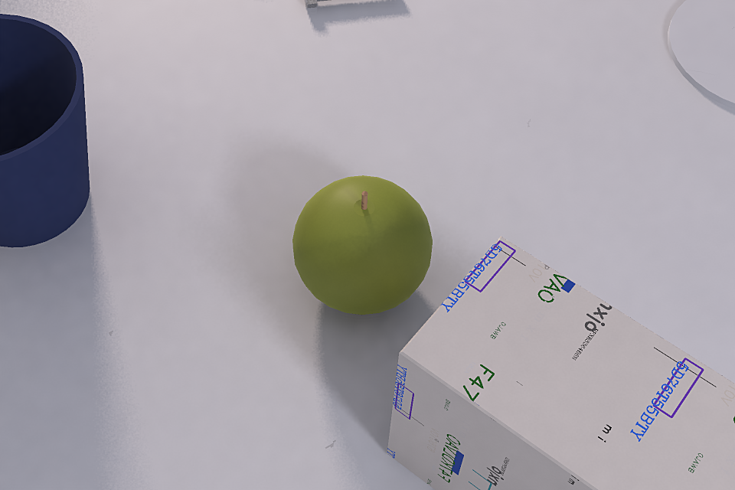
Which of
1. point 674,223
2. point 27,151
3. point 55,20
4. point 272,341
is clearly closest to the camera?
point 27,151

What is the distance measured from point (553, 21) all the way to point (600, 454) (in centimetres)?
32.1

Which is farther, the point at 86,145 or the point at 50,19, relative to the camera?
the point at 50,19

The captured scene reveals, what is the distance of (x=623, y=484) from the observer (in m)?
0.316

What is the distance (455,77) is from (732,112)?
0.153 metres

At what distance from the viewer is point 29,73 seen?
0.469 m

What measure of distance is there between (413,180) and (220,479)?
0.183 m

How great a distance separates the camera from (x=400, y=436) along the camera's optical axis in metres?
0.395

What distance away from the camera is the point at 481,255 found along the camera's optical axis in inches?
18.82

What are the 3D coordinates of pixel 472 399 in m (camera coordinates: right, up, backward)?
(0.036, -0.052, -0.331)

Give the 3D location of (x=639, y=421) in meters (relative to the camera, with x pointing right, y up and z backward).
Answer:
(0.092, -0.060, -0.328)

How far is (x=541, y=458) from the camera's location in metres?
0.325

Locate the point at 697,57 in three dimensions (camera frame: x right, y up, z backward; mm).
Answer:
(187, 107, -552)

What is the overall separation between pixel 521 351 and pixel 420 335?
0.036 m

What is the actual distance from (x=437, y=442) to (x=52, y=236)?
0.222 meters

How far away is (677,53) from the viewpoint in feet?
1.815

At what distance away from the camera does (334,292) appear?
423 millimetres

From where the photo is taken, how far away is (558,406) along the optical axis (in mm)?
331

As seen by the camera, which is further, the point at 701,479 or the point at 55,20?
the point at 55,20

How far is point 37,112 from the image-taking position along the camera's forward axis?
0.487m

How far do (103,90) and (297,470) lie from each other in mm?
243

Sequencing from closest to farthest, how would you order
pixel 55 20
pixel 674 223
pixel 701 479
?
pixel 701 479 → pixel 674 223 → pixel 55 20

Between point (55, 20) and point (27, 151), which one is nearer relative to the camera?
point (27, 151)
